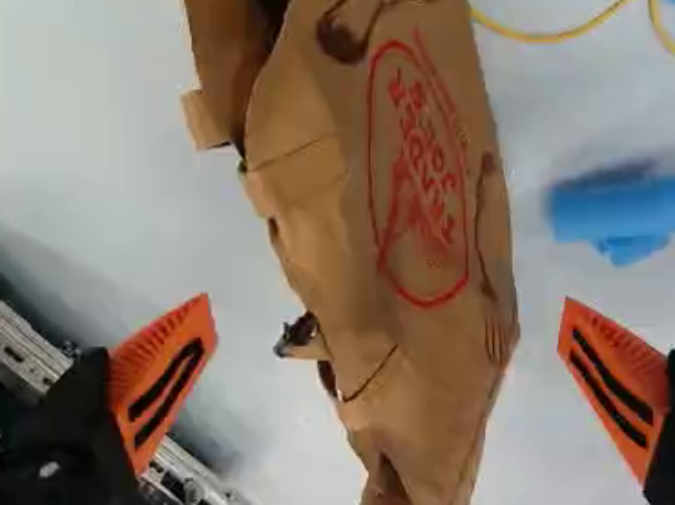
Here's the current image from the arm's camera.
So how far away from us is the spot at <15, 485> in this picture? No need to be exact. Reply in plain English.
Looking through the camera, the spot at <15, 485> is about 12 centimeters away.
Estimate the camera's range to the spot at <22, 164>. No need to be exact. Reply in plain English.
The depth of the spot at <22, 164> is 48 centimeters.
Let me know the depth of the spot at <455, 225>. No need to be exact. Reply in plain English.
Relative to the camera, the spot at <455, 225> sits at a depth of 34 centimeters.
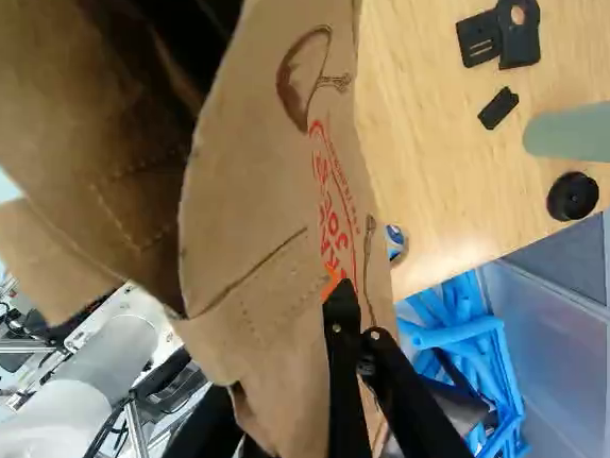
So how far away from us is the spot at <361, 454> in this picture? No need to be exact. Reply in plain English.
Looking through the camera, the spot at <361, 454> is about 8 centimeters away.
Estimate the camera's range to the spot at <577, 35>. No need to be exact. Reply in plain English.
The depth of the spot at <577, 35> is 36 centimeters.
Let me know the depth of the spot at <575, 194>. No need to be exact. Reply in plain English.
Relative to the camera, the spot at <575, 194> sits at a depth of 41 centimeters.
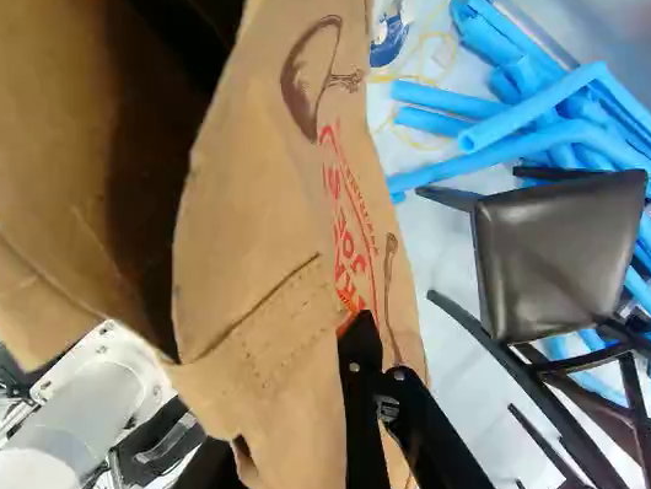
So how far away from us is the spot at <487, 370> in this picture? No need to be exact. Reply in plain English.
Looking through the camera, the spot at <487, 370> is about 130 centimeters away.
Estimate the camera's range to the spot at <361, 433>. No need to be exact. Reply in plain English.
The depth of the spot at <361, 433> is 10 centimeters.
Let me know the depth of the spot at <150, 364>. No need to be exact. Reply in plain English.
Relative to the camera, the spot at <150, 364> sits at a depth of 53 centimeters.
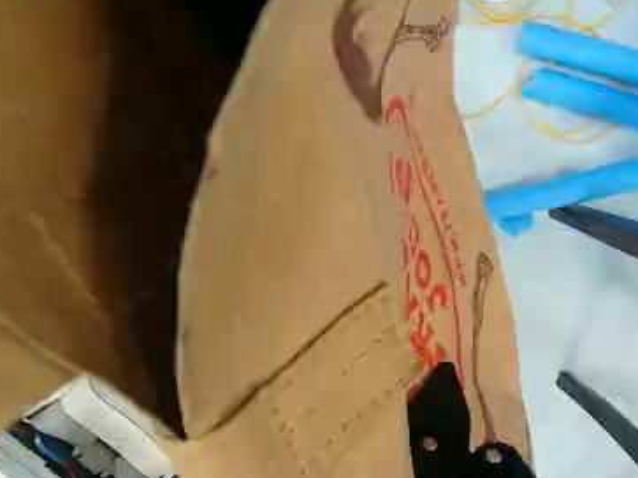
So how far away from us is the spot at <369, 324> in this picture? No need to be exact. Reply in plain English.
Looking through the camera, the spot at <369, 324> is about 8 centimeters away.
Estimate the camera's range to the spot at <369, 350>. No need to be exact. Reply in plain English.
The depth of the spot at <369, 350> is 8 centimeters.
Let me know the depth of the spot at <587, 424>. No need to be exact. Reply in plain English.
Relative to the camera, the spot at <587, 424> sits at a depth of 93 centimeters.
